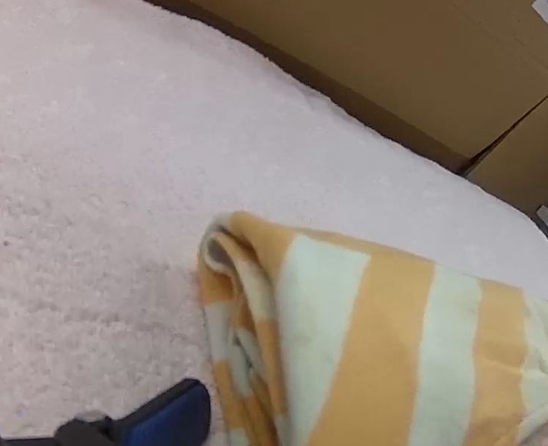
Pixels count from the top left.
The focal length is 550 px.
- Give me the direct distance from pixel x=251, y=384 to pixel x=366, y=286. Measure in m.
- 0.044 m
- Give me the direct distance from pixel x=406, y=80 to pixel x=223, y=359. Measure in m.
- 0.389 m
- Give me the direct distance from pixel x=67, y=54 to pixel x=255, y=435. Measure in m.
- 0.219 m
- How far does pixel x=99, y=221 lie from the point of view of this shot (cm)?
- 19.5 cm
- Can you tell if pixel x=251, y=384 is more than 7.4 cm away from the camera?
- Yes
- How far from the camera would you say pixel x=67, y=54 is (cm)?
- 26.9 cm
